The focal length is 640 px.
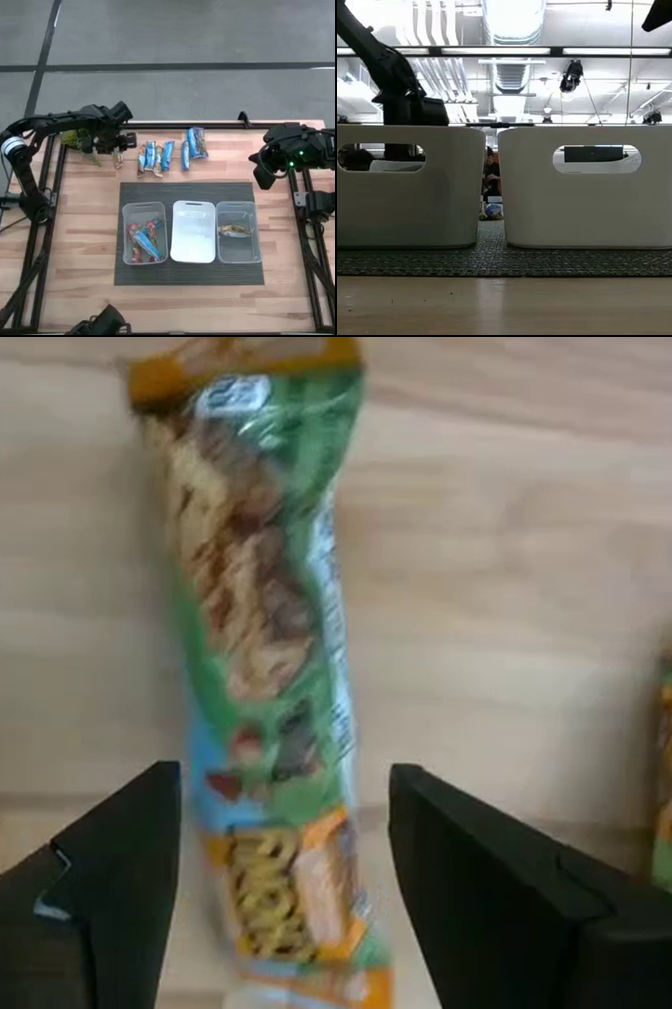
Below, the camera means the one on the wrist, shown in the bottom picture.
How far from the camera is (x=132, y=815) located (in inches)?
3.14

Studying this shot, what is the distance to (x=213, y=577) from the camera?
0.323 feet

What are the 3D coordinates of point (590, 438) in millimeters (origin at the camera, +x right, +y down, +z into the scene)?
(48, -45, 131)

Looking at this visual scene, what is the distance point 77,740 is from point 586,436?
0.378 feet

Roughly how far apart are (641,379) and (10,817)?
150mm

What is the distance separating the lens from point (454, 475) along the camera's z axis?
126mm

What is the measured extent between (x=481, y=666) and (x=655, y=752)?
0.154 feet

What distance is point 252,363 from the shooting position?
94mm

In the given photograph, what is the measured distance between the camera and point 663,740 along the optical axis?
0.479 ft

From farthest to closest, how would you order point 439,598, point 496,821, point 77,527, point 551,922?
point 439,598, point 77,527, point 496,821, point 551,922

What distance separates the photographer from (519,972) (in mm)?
71

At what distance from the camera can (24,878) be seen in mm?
61

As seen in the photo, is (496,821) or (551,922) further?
(496,821)

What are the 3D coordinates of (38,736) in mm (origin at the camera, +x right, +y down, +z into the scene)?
(-59, 13, 119)

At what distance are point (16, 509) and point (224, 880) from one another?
78 millimetres

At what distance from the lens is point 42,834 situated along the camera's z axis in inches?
4.92

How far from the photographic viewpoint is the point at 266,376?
0.307 feet

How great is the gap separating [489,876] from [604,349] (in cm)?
10.2

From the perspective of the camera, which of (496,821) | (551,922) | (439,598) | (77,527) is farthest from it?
(439,598)

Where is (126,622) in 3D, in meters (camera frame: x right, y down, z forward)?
(-0.040, -0.010, 0.118)

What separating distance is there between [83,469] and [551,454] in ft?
0.289

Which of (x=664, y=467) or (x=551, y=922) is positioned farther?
(x=664, y=467)

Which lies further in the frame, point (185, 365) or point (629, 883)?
point (185, 365)
